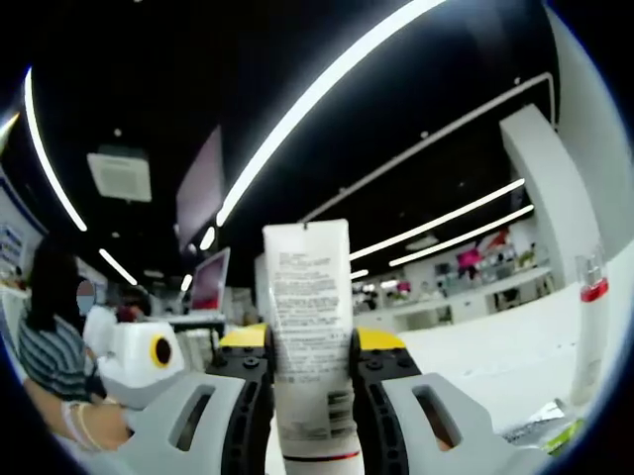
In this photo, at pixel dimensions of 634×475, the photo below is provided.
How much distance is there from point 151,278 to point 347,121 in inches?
212.74

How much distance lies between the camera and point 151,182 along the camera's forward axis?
2.277m

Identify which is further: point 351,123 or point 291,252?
point 351,123

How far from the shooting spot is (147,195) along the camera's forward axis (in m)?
2.237

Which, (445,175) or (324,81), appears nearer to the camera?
(324,81)

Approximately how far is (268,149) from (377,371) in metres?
2.310

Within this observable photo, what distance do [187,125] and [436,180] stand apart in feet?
12.348

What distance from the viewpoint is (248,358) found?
0.222ft

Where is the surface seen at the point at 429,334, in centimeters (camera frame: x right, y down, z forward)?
(46.0, 39.9, 69.0)

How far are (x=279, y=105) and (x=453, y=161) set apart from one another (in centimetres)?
265.0

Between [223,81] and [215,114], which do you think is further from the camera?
[215,114]

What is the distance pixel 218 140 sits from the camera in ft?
2.209

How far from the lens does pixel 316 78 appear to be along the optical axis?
1.378 m

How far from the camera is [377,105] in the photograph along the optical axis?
1918mm

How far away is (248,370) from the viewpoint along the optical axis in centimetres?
6.2

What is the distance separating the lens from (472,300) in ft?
5.319

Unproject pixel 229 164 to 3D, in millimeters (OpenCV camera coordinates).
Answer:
(-1141, -950, 2517)
